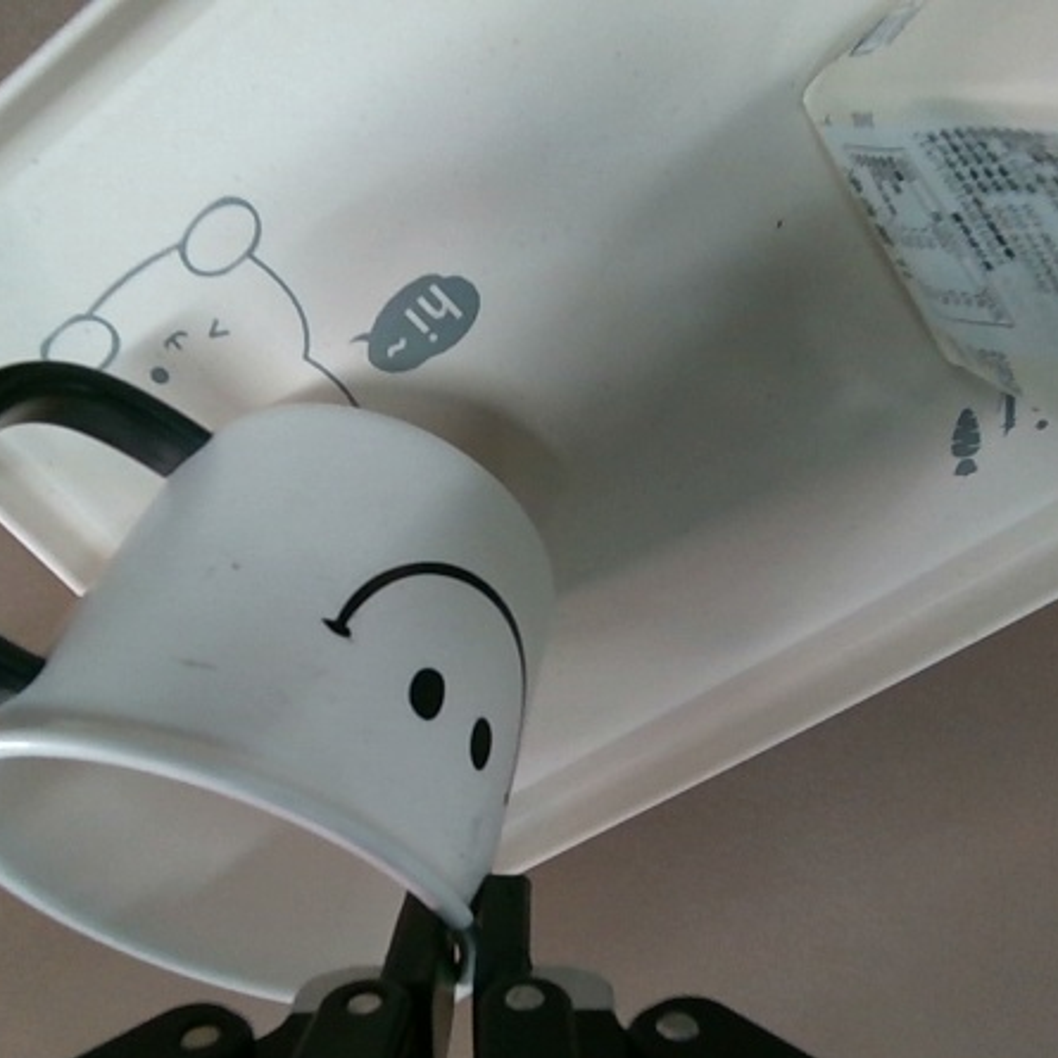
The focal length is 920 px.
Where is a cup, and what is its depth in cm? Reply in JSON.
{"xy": [260, 747], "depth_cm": 11.9}
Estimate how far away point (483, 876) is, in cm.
14.8
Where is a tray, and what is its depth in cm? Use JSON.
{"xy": [559, 238], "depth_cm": 19.3}
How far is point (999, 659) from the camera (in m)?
0.248
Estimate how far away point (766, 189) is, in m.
0.190
